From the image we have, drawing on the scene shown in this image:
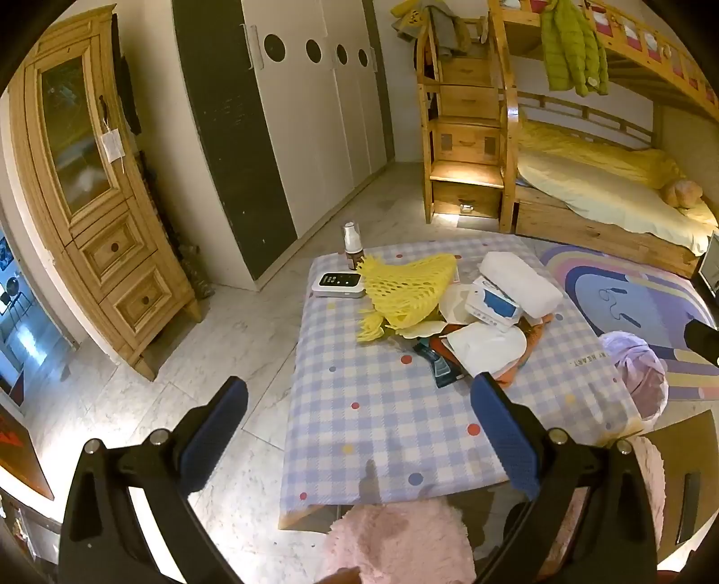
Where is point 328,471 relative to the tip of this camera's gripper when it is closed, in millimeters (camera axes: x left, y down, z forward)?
(33, 145, 127)

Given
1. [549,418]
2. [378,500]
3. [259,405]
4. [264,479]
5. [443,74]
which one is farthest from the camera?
[443,74]

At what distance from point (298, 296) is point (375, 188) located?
4.312 ft

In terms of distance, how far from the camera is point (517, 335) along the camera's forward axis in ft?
0.952

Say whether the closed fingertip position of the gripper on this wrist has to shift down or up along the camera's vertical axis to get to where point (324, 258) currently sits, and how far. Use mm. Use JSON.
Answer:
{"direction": "up", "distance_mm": 131}

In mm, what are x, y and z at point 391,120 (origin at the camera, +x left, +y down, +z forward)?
(-330, -1845, 2339)

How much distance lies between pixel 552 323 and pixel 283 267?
124.7cm

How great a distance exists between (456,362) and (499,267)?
0.418ft

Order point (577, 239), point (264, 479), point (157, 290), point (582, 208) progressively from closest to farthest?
point (264, 479) → point (157, 290) → point (582, 208) → point (577, 239)

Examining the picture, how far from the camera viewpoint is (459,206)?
1.495 m

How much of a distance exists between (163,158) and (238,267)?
640 mm

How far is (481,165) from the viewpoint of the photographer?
1413 millimetres

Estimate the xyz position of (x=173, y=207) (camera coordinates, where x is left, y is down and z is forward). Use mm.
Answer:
(880, -456, 1046)

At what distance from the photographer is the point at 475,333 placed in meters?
0.306

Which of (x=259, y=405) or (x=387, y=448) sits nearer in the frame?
(x=387, y=448)

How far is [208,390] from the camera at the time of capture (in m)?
0.861

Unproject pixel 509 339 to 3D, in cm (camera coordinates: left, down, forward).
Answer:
(-17.7, 4.2, 29.0)

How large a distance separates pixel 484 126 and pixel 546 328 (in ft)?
4.908

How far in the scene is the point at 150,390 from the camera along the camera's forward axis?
34.37 inches

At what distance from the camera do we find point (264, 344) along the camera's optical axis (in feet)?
3.271

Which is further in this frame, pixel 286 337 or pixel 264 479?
pixel 286 337

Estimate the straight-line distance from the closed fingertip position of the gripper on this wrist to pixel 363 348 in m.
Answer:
0.250

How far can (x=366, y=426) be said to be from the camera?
0.293m

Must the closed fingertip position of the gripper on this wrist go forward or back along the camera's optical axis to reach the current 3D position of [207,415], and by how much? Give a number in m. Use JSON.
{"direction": "back", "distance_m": 0.055}

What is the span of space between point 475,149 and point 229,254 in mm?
1497

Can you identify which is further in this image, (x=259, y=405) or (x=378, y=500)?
(x=259, y=405)

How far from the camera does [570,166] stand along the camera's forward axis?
1.185 metres
